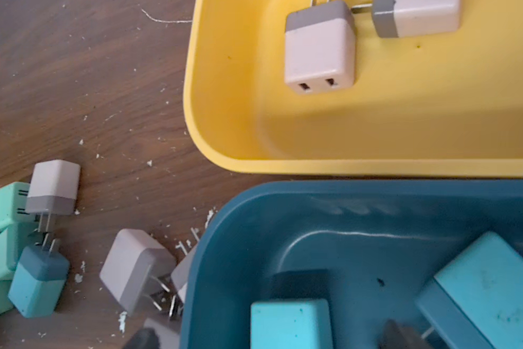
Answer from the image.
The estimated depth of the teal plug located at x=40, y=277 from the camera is thirty-one centimetres.
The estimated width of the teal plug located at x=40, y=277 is five centimetres.
